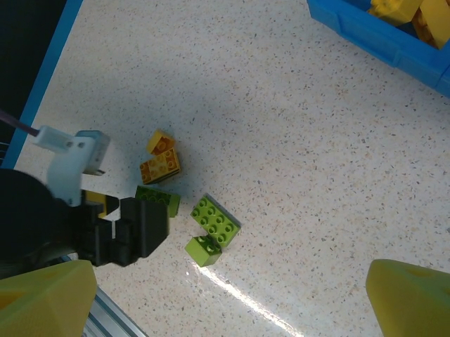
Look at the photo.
Query: A hand sweeping in sideways from the right side of the frame would come level with which one first, the green lego near column 144, row 193 or the green brick near column 221, row 228?
Result: The green brick
Query: To place a cup beside the green lego near column 144, row 193 on the side away from the green brick near column 221, row 228, should it go left or right of the green lego near column 144, row 193 in the image?
Result: Left
Query: Measuring the gap starting at the gripper and ending at the orange lego near column 163, row 166, which direction would the ruler point, from the camera's view, left or right?
Result: Left
